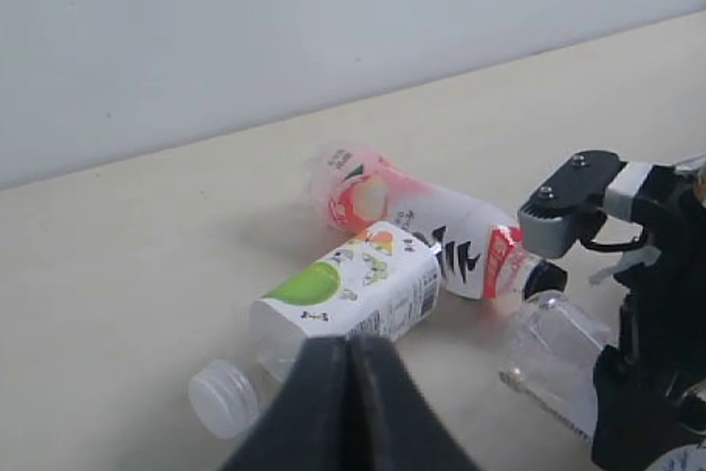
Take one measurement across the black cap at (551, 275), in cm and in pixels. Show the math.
Actual size: about 2.6 cm
Edge pixels: (527, 281), (565, 272)
Size in the image = sqrt((565 - 527)^2 + (281 - 272)^2) = 39 px
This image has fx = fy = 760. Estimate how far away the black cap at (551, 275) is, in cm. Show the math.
Depth = focal length * actual size / size in the image = 760 * 2.6 / 39 = 50.7 cm
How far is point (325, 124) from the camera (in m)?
0.728
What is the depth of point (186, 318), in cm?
51.4
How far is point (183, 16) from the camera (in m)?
0.630
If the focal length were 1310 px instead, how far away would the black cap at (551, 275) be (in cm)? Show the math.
Depth = focal length * actual size / size in the image = 1310 * 2.6 / 39 = 87.3 cm
